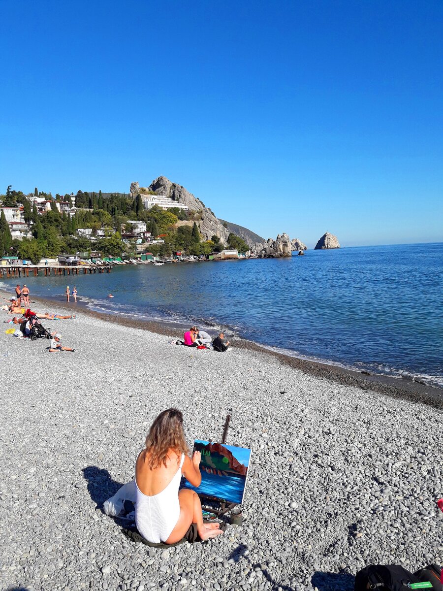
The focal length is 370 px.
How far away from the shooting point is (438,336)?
19781mm

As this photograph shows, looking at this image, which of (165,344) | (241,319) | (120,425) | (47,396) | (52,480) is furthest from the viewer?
(241,319)

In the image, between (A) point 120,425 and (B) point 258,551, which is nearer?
(B) point 258,551

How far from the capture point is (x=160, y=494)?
423cm

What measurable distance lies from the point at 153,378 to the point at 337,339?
482 inches

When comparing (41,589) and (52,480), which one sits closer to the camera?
(41,589)

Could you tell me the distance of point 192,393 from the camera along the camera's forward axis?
413 inches

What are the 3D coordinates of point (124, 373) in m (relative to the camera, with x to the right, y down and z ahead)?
(-3.22, 2.60, 12.28)

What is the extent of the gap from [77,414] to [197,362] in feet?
20.1

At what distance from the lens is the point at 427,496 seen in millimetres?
5832

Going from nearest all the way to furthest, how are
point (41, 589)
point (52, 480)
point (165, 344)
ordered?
point (41, 589) → point (52, 480) → point (165, 344)

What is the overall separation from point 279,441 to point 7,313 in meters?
25.3

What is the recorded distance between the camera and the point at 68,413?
8.79m

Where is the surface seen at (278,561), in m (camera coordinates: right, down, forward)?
(0.69, 3.20, 4.43)

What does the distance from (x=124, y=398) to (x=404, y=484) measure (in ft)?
22.3

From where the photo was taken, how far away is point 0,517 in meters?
5.14

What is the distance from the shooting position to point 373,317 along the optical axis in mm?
25938

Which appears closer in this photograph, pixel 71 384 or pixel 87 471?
pixel 87 471

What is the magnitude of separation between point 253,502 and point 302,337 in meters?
16.3

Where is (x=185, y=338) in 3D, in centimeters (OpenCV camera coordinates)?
(-174, 210, 1798)

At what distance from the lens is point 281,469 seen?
21.4 feet

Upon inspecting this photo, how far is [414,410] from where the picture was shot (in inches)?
396

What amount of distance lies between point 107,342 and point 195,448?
44.4 ft
